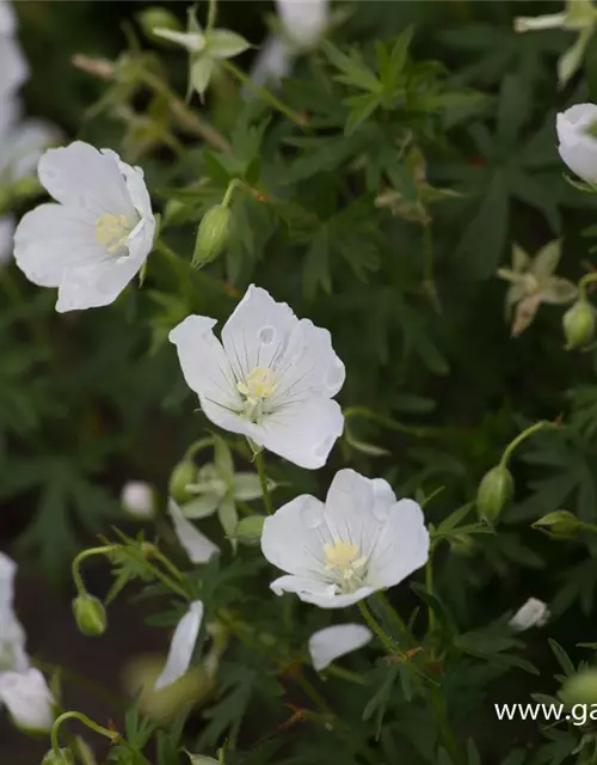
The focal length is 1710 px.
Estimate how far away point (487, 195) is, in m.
0.38
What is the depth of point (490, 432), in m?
0.38
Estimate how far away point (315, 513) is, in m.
0.31
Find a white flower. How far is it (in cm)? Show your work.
Location: (265, 377)
Endpoints: (189, 317), (334, 439)
Apparent size = sqrt((334 - 189)**2 + (439 - 317)**2) = 189 px
Actual size ~ 3.5 cm
Distance from the camera = focal length * actual size / apparent size = 1710 * 3.5 / 189 = 31.7 cm
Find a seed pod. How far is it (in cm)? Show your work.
Location: (211, 234)
Endpoints: (198, 267), (225, 207)
Apparent size = sqrt((225 - 198)**2 + (267 - 207)**2) = 66 px
Actual size ~ 1.2 cm
Distance from the camera = focal length * actual size / apparent size = 1710 * 1.2 / 66 = 31.1 cm
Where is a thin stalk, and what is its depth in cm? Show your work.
Location: (264, 483)
Endpoints: (258, 452), (270, 514)
Apparent size = sqrt((270 - 258)**2 + (514 - 452)**2) = 63 px
Actual size ~ 1.1 cm
Distance from the camera = focal length * actual size / apparent size = 1710 * 1.1 / 63 = 29.9 cm
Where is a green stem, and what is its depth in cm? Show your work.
Location: (265, 95)
Endpoints: (220, 61), (307, 127)
Apparent size = sqrt((307 - 220)**2 + (127 - 61)**2) = 109 px
Actual size ~ 2.3 cm
Distance from the camera = focal length * actual size / apparent size = 1710 * 2.3 / 109 = 36.1 cm
